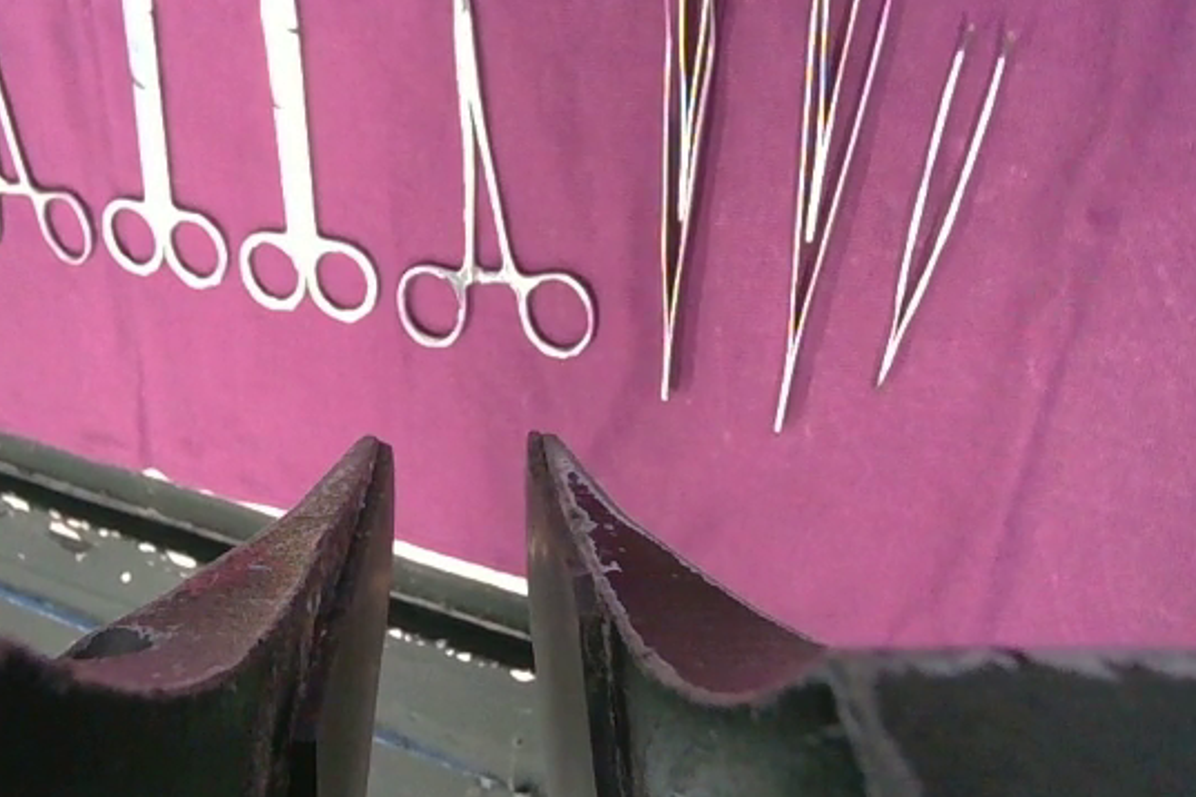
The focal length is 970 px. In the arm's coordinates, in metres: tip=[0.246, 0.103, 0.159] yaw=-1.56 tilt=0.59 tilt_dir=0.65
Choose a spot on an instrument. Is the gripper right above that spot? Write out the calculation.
Instrument: at (459, 277)
Going straight down, the gripper lands at: (653, 204)
Error right in the picture ~ -0.059 m
Error up in the picture ~ -0.031 m
Picture right, in the arm's axes = (cos(yaw), sin(yaw)) = (cos(-1.56), sin(-1.56)) = (0.011, -1.000)
Picture up, in the arm's axes = (-sin(yaw), cos(yaw)) = (1.000, 0.011)
Move = error right * picture right + error up * picture up = -0.059 * (0.011, -1.000) + (-0.031) * (1.000, 0.011) = (-0.032, 0.059) m
Target = tip + move = (0.246, 0.103) + (-0.032, 0.059) = (0.214, 0.162) m
Distance to move = sqrt((-0.032)**2 + 0.059**2) = 0.067 m
Lined up (within 0.02 m)? 0.067 >= 0.02, so no
